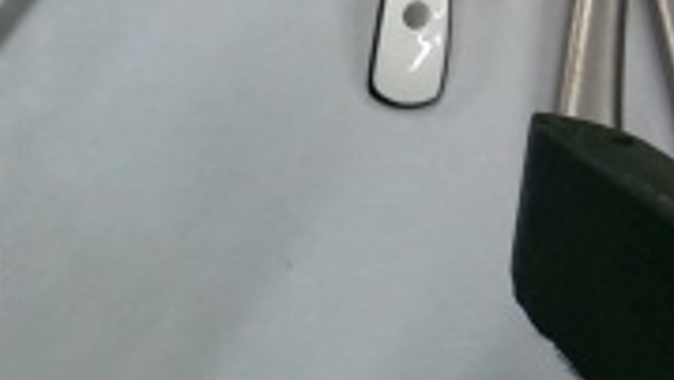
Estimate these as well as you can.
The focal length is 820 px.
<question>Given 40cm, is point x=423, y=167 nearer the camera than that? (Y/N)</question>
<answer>Y</answer>
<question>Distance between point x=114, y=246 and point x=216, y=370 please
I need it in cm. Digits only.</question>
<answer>3.6</answer>
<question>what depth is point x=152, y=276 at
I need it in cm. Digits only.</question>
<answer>18.5</answer>
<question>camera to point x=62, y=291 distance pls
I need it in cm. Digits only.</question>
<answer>18.2</answer>
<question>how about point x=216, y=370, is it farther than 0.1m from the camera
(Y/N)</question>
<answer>Y</answer>
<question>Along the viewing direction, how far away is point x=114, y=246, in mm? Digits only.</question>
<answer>185</answer>
